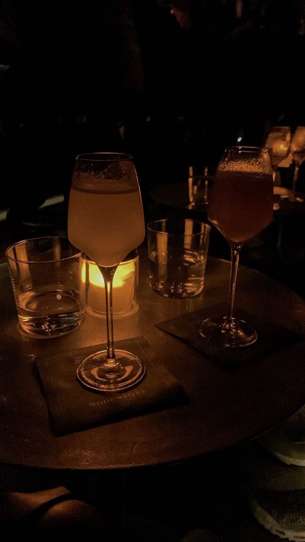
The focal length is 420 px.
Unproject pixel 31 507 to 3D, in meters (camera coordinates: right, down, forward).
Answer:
(-0.13, 0.25, 0.45)

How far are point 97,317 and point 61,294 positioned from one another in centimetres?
8

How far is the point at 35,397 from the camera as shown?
22.5 inches

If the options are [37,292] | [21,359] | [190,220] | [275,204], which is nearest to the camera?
[21,359]

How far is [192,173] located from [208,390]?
151cm

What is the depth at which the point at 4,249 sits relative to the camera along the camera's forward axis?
3115 millimetres

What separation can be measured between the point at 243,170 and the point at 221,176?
0.04 meters

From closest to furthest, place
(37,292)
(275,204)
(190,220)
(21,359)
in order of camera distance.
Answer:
(21,359), (37,292), (190,220), (275,204)

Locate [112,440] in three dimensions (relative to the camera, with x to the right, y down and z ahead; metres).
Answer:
(-0.05, 0.20, 0.50)

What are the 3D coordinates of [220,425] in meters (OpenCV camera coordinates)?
(0.08, 0.19, 0.52)

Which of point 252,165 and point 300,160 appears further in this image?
point 300,160

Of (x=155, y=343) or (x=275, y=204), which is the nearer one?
(x=155, y=343)

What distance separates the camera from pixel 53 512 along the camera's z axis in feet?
1.44

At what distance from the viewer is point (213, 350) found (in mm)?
681

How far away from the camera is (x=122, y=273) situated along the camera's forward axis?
2.73ft

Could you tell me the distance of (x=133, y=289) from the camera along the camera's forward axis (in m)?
0.84

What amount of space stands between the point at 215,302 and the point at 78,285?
0.93 ft

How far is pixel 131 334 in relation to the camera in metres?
0.75

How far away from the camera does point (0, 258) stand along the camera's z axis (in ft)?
9.82

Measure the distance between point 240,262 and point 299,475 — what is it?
3.34ft

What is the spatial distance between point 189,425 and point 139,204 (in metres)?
0.31

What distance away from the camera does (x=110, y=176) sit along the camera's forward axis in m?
0.58

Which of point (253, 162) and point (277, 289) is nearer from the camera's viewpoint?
point (253, 162)
